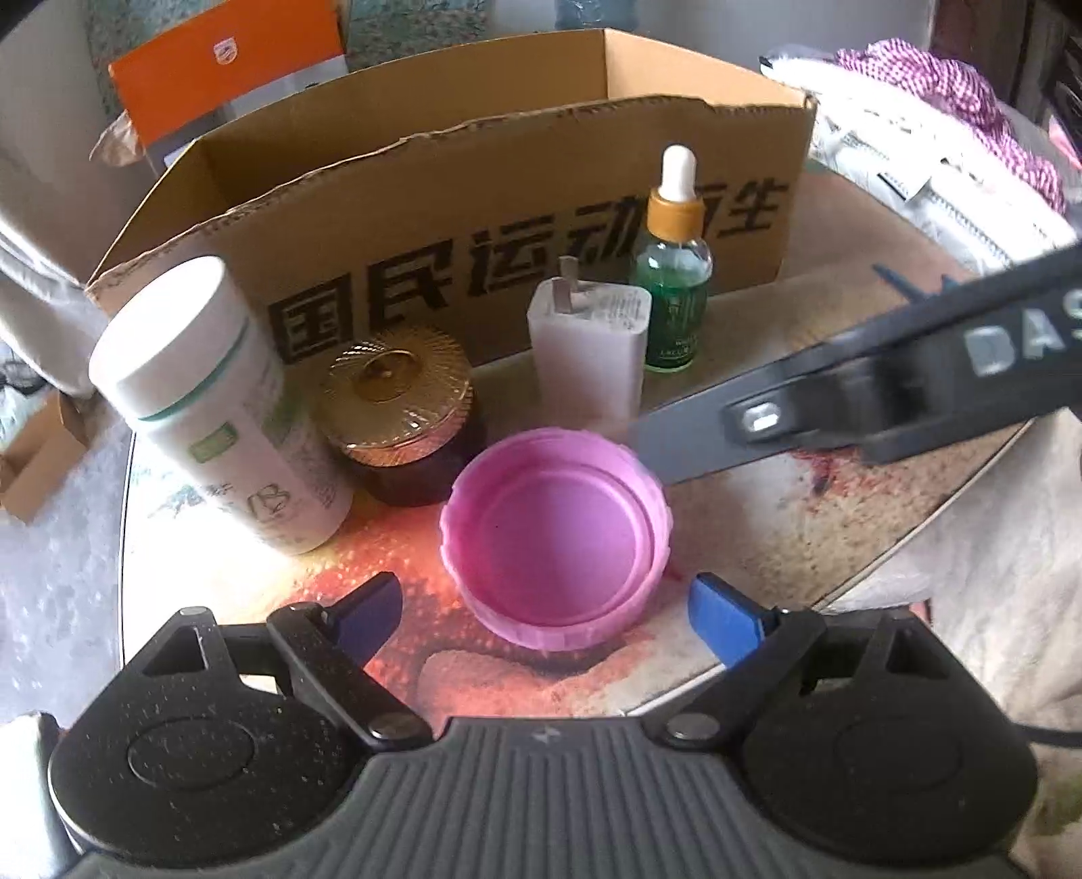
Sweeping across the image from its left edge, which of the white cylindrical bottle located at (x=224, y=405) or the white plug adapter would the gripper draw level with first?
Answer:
the white cylindrical bottle
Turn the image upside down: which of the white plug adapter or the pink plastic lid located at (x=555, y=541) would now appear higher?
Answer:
the pink plastic lid
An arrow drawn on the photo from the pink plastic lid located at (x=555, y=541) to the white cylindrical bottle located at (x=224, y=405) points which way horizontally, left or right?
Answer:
left
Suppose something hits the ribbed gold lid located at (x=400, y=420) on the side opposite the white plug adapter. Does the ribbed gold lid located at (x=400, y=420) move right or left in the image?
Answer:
right
